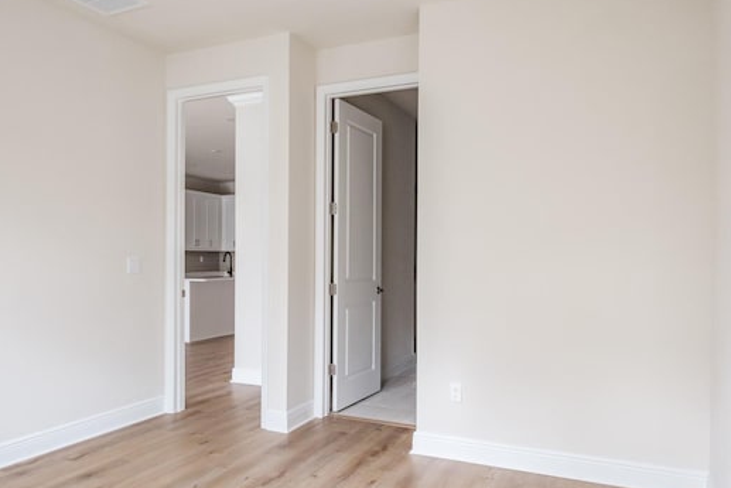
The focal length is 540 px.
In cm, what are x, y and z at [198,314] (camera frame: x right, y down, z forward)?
(-238, 101, 768)

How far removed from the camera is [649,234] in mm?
2831

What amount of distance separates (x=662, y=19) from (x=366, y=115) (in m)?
2.31

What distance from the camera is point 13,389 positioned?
311cm

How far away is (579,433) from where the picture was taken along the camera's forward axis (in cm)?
295

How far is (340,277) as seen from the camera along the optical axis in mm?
4180

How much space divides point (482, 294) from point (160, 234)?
250cm

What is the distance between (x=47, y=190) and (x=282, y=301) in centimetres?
163

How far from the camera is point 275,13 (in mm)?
3502

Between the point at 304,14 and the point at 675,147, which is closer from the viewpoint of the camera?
the point at 675,147

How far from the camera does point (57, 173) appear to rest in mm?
3396

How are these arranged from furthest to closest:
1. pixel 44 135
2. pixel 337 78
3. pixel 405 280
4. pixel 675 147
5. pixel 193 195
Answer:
pixel 193 195, pixel 405 280, pixel 337 78, pixel 44 135, pixel 675 147

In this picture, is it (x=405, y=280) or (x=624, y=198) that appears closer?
(x=624, y=198)

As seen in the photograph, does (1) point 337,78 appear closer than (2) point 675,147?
No

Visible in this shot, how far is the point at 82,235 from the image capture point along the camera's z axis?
11.7 ft

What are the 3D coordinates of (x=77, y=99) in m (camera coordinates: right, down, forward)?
(-1.88, -0.94, 3.53)

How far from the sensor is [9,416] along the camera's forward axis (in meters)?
3.09

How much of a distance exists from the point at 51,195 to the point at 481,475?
3058 mm

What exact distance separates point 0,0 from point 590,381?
3910mm

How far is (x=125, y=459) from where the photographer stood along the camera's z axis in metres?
3.20

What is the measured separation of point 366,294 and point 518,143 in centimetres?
197

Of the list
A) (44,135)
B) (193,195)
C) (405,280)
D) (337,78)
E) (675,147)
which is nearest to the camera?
(675,147)

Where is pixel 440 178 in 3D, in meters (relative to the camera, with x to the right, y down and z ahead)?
(0.46, -0.40, 3.33)
